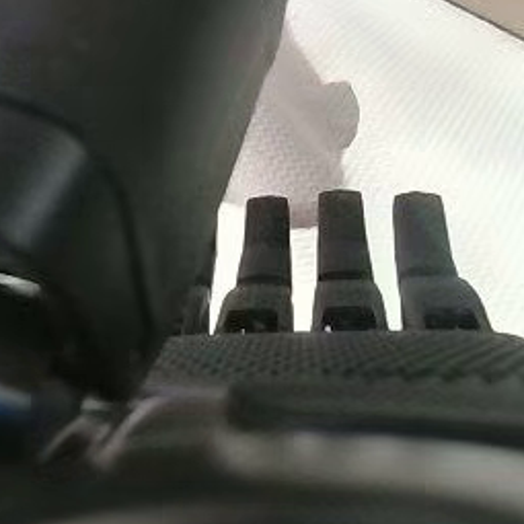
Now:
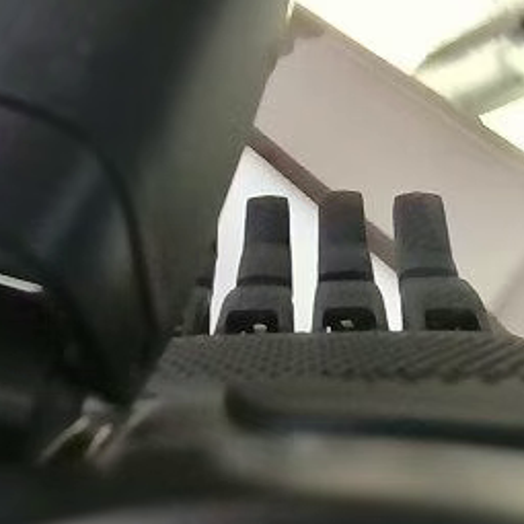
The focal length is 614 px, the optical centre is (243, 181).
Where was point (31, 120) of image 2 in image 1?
on the gripper
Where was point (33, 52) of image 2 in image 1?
on the gripper
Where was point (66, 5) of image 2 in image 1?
on the gripper
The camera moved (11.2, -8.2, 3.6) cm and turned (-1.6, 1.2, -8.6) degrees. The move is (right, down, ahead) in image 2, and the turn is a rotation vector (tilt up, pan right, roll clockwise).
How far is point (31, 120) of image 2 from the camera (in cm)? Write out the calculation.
In image 1: it moves with the camera, so can't triangulate
Estimated depth: about 5.4 cm
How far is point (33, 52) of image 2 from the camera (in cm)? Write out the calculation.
In image 1: it moves with the camera, so can't triangulate
Estimated depth: about 5.5 cm
